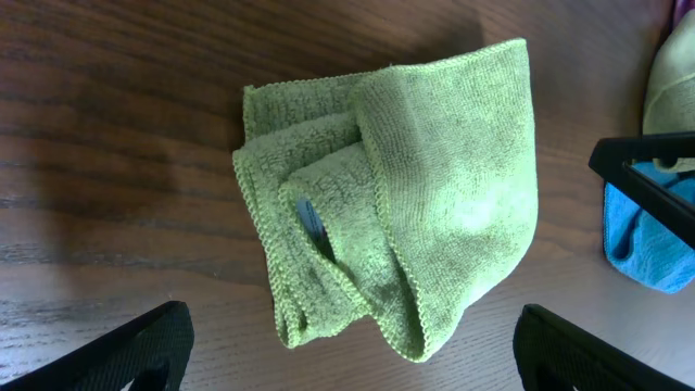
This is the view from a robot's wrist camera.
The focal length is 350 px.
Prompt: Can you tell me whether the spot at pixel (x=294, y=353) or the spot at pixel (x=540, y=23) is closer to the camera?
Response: the spot at pixel (x=294, y=353)

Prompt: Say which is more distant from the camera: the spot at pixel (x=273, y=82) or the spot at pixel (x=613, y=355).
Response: the spot at pixel (x=273, y=82)

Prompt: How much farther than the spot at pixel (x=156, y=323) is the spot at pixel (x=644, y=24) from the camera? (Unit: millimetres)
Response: 275 millimetres

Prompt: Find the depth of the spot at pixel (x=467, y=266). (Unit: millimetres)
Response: 160 millimetres

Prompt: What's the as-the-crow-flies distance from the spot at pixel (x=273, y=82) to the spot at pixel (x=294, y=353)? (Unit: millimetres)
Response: 123 millimetres

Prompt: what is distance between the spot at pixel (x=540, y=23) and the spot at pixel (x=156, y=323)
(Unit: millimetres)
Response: 293 millimetres

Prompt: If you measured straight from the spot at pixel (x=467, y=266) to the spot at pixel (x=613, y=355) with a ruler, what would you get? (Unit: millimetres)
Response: 95 millimetres

